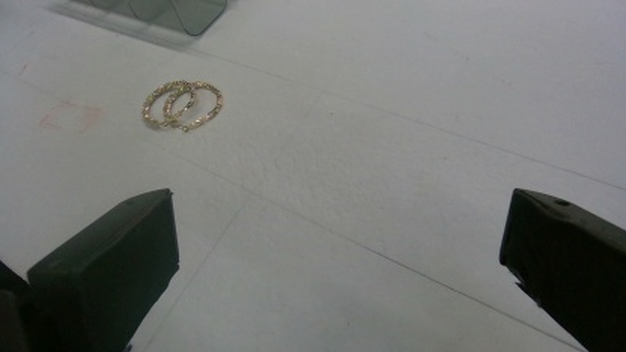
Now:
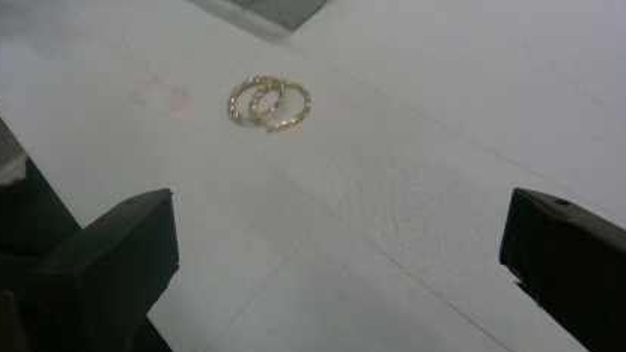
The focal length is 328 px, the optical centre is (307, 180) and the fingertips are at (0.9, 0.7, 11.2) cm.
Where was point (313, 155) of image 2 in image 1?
[230, 144]
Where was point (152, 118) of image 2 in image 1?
[66, 139]
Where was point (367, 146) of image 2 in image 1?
[279, 127]
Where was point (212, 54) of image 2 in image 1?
[122, 70]
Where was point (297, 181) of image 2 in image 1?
[217, 170]
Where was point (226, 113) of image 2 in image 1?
[142, 121]
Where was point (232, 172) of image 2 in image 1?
[154, 174]
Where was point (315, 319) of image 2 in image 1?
[250, 290]
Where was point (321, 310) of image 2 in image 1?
[255, 280]
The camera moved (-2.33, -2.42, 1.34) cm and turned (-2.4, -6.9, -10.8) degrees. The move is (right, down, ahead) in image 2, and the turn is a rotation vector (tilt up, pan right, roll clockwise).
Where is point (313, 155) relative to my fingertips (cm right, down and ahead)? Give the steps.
Match in image 1: (230, 144)
Lens distortion: small
With the camera's turn undone = (230, 144) rotated by (2.4, 6.9, 10.8) degrees = (279, 121)
Disparity in x = 279 − 313 = -34 px
Pixels from centre = 279 − 307 = -28 px
Depth = (focal length × move right − pixels from centre × move ahead) / disparity = (328 × (-2.33) − (-28) × 1.34) / (-34) = (-764.24 − (-37.52)) / (-34) = -726.72 / (-34) = 21.4 cm
Right of the camera = (x − centre x) × depth / focal length = (313 − 307) × 21.4 / 328 = 0.4 cm
Down from the camera = (y − centre y) × depth / focal length = (155 − 180) × 21.4 / 328 = -1.6 cm
From the fingertips = (right, down, depth) − fingertips = (0.4, -1.6, 21.4) − (0.9, 0.7, 11.2) = (-0.5, -2.3, 10.2) cm
Would closing now pinch that exact spot? no
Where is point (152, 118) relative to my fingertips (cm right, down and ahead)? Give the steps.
Match in image 1: (66, 139)
Lens distortion: small
With the camera's turn undone = (66, 139) rotated by (2.4, 6.9, 10.8) degrees = (132, 90)
Disparity in y = 90 − 118 = -28 px
Pixels from centre = 90 − 180 = -90 px
Depth = (focal length × move down − pixels from centre × move ahead) / disparity = (328 × (-2.42) − (-90) × 1.34) / (-28) = (-793.76 − (-120.6)) / (-28) = -673.16 / (-28) = 24.0 cm
Right of the camera = (x − centre x) × depth / focal length = (152 − 307) × 24.0 / 328 = -11.3 cm
Down from the camera = (y − centre y) × depth / focal length = (118 − 180) × 24.0 / 328 = -4.5 cm
From the fingertips = (right, down, depth) − fingertips = (-11.3, -4.5, 24.0) − (0.9, 0.7, 11.2) = (-12.2, -5.2, 12.8) cm
Would closing now pinch that exact spot? no
